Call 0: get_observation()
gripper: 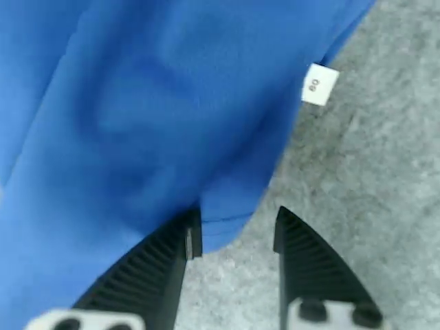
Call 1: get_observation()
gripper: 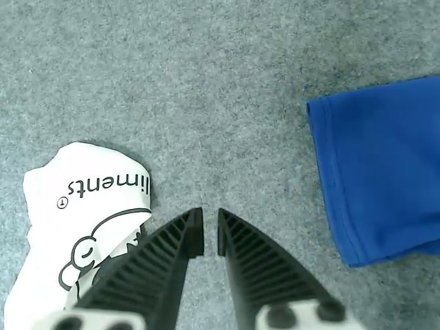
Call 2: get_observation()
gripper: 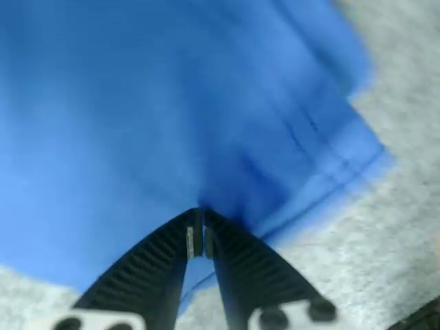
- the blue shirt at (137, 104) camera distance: 0.122 meters.
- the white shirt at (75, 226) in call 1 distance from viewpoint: 0.278 meters.
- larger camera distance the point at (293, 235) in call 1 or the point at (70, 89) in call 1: The point at (70, 89) in call 1.
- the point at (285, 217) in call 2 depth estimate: 0.154 meters.
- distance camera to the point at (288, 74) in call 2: 0.119 meters.
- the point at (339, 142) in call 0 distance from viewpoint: 0.147 meters.
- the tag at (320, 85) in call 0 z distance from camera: 0.137 meters.
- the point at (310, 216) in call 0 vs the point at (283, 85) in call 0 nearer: The point at (283, 85) in call 0.
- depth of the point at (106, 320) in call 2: 0.072 meters.
